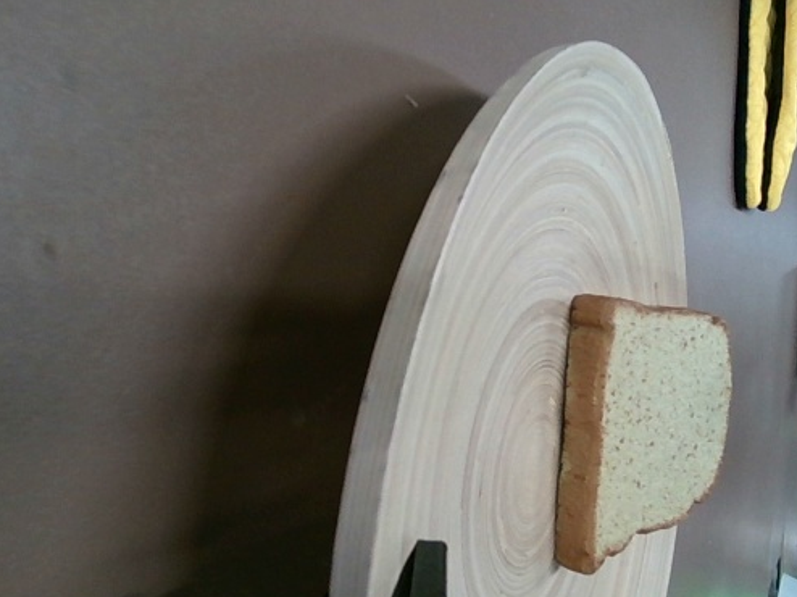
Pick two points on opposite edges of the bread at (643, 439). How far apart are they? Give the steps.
True size ≈ 10.0 cm
Edges: (637, 532), (653, 307)
Apparent size = √((653 - 637)² + (532 - 307)²) = 226 px
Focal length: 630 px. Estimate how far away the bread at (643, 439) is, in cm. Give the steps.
Distance = focal length × true size / apparent size = 630 × 10.0 / 226 = 27.9 cm
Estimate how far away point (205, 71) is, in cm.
13.0
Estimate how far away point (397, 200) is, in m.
0.188
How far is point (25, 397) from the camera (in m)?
0.106
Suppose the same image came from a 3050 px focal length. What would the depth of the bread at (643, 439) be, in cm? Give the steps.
Distance = focal length × true size / apparent size = 3050 × 10.0 / 226 = 135.0 cm
